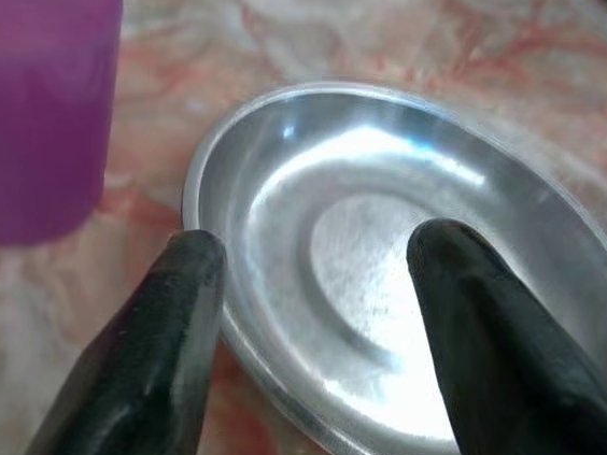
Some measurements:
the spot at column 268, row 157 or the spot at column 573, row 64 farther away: The spot at column 573, row 64.
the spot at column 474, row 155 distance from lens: 23.8 centimetres.
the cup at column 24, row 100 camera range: 11.0 centimetres.
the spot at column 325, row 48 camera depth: 33.2 centimetres.
